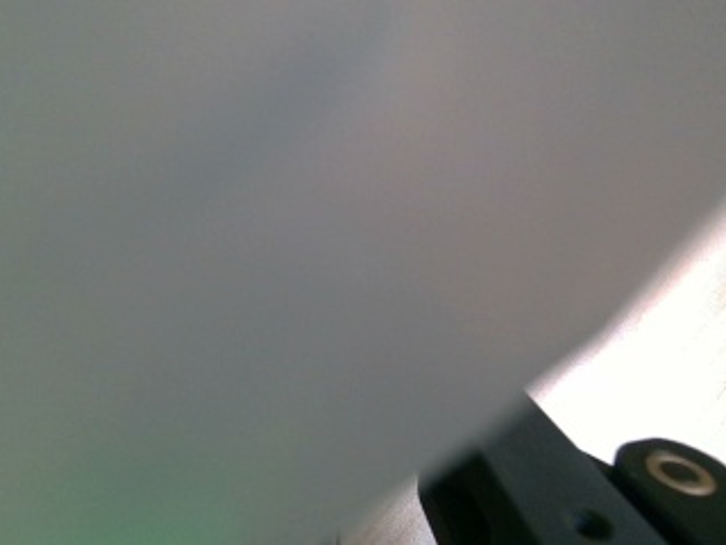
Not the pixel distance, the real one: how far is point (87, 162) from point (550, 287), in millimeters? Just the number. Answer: 139
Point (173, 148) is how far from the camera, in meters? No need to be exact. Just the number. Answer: 0.15
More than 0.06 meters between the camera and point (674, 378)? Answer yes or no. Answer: Yes
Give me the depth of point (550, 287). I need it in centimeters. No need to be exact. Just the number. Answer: 12
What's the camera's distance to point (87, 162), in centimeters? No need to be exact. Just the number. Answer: 15
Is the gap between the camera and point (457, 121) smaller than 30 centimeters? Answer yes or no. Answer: Yes
